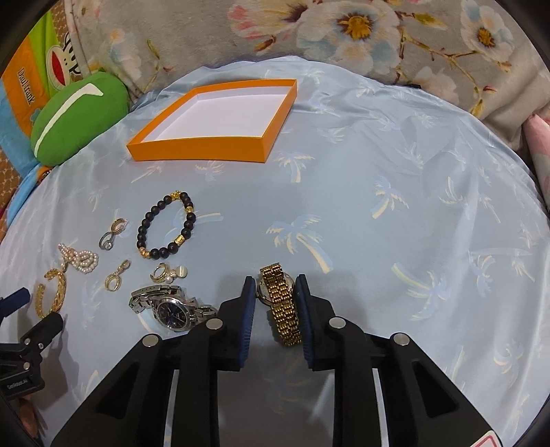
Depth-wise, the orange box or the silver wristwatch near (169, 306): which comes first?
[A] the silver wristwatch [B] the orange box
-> A
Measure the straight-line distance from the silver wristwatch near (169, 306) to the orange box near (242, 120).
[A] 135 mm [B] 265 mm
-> B
